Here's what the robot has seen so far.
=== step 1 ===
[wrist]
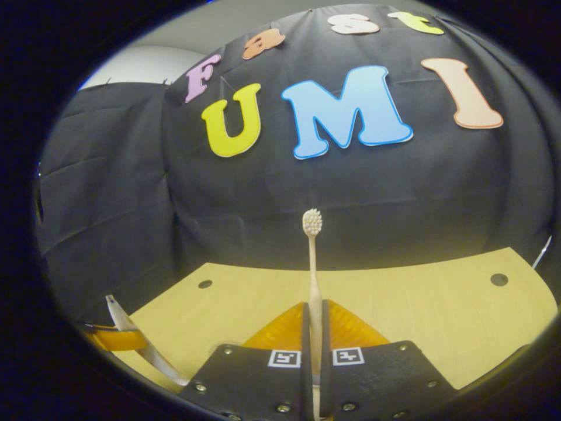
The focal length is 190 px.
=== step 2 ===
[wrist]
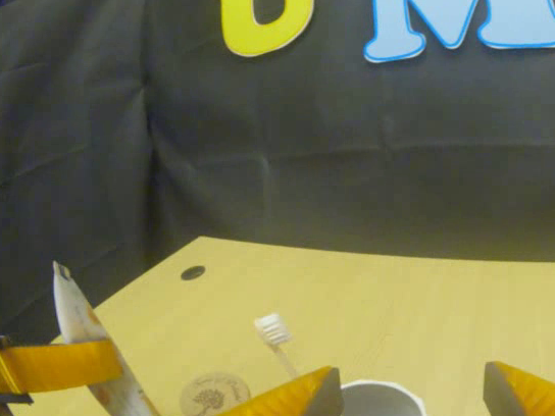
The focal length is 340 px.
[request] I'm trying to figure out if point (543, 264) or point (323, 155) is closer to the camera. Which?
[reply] point (543, 264)
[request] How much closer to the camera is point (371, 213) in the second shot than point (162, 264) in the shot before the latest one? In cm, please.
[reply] 19.5 cm
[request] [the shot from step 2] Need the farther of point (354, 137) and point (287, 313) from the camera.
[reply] point (354, 137)
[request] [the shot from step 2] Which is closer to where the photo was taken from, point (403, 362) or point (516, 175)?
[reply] point (403, 362)
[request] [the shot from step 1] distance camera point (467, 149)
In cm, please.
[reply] 29.2 cm
